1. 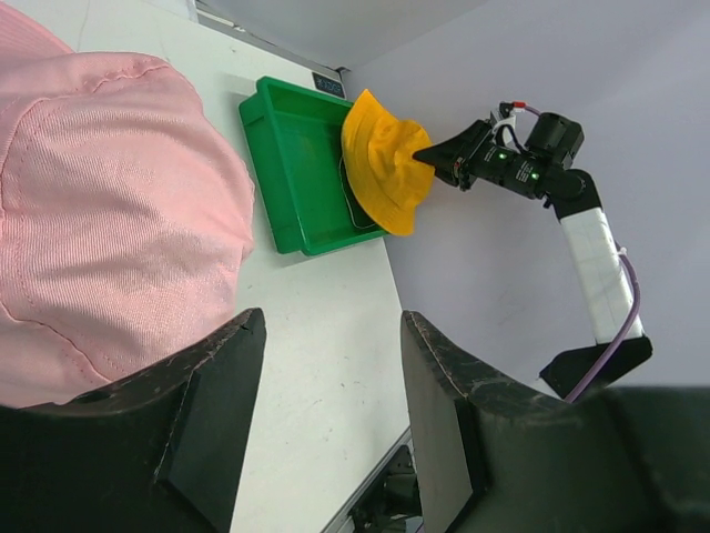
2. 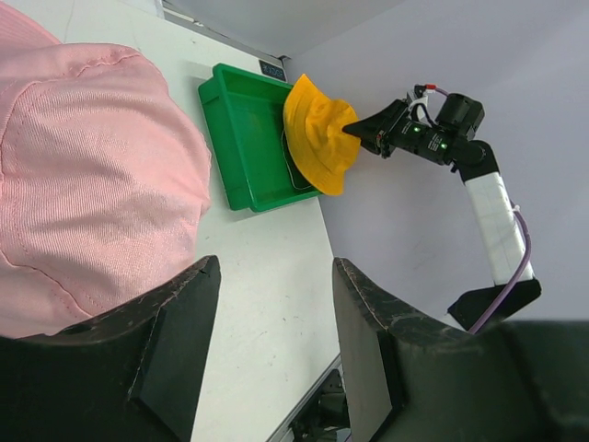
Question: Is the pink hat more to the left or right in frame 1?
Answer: left

